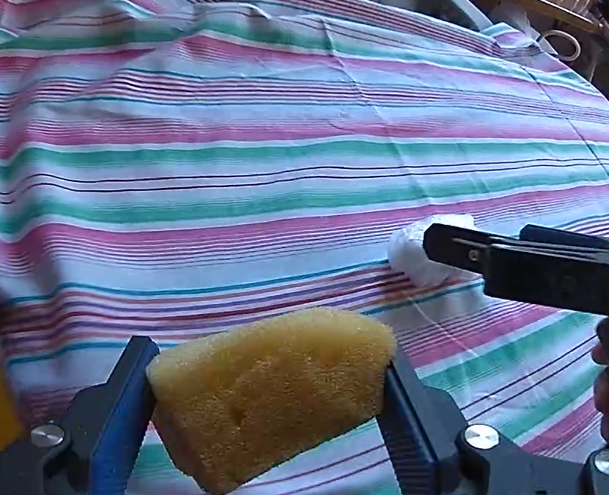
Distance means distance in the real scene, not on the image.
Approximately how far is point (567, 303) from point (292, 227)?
0.164 meters

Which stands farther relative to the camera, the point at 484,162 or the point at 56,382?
the point at 484,162

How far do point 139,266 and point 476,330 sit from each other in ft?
0.669

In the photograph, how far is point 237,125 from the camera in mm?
314

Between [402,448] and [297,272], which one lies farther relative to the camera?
[297,272]

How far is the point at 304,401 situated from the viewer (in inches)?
4.03

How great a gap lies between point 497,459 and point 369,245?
223mm

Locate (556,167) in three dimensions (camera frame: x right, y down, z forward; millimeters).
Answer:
(269, -79, 434)

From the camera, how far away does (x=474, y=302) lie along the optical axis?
0.288 meters

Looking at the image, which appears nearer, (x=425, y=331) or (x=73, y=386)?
(x=73, y=386)

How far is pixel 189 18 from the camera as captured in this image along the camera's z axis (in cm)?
34.6

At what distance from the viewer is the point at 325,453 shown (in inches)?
7.94

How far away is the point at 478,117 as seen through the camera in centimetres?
43.2

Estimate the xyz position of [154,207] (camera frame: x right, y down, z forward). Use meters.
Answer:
(-0.084, -0.022, 0.251)

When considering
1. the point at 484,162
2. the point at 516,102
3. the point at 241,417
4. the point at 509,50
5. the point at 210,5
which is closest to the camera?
the point at 241,417

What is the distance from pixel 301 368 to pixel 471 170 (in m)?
0.321

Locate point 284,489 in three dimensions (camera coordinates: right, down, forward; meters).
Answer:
(-0.007, 0.106, 0.184)

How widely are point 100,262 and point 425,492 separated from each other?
19.0cm

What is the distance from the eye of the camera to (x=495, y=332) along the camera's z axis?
27.9 centimetres

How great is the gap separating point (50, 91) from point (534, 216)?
39.5 cm

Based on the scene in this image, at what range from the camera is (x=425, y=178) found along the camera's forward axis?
0.348 metres

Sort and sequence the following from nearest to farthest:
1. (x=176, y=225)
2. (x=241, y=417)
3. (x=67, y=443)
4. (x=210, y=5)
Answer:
(x=67, y=443) → (x=241, y=417) → (x=176, y=225) → (x=210, y=5)

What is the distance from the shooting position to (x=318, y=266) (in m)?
0.266
